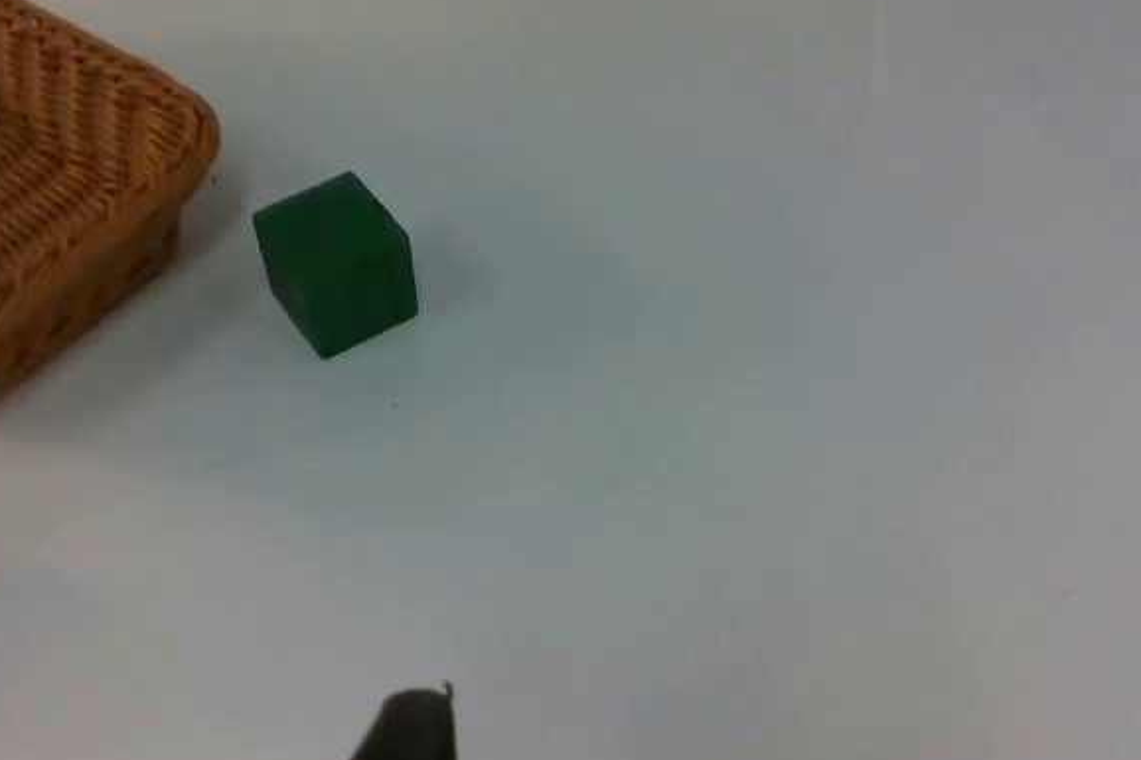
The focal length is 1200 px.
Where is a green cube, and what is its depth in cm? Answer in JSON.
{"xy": [336, 263], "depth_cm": 48.4}
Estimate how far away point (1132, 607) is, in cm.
43.9
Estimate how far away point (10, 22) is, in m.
0.568
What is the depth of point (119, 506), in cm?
47.8
